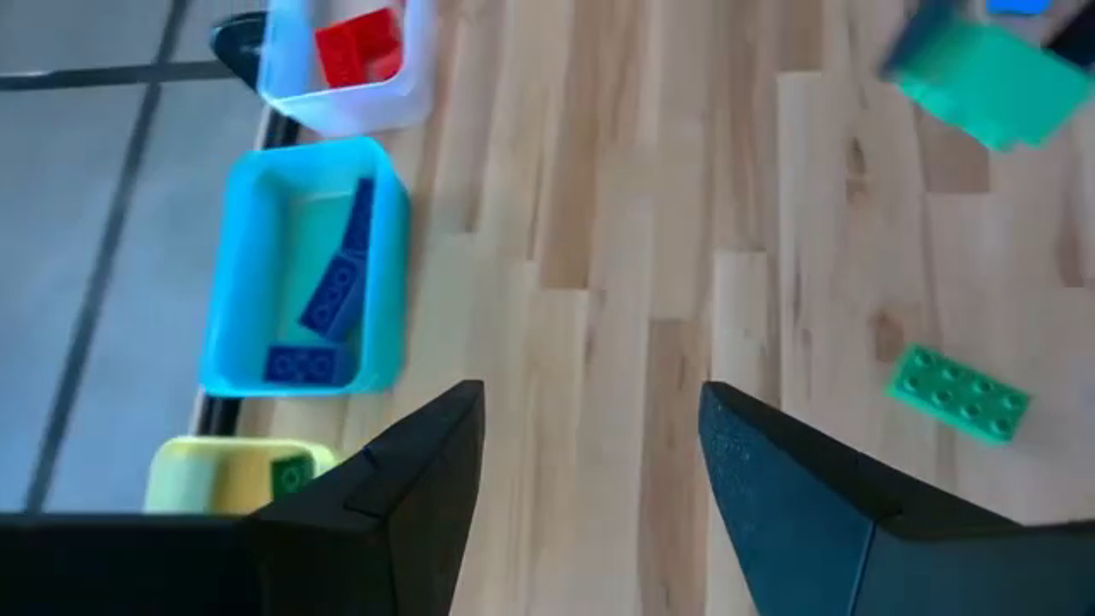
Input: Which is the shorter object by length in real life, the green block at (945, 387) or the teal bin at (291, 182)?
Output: green block
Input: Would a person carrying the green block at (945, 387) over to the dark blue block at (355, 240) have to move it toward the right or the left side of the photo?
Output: left
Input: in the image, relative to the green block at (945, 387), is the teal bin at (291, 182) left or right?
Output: left
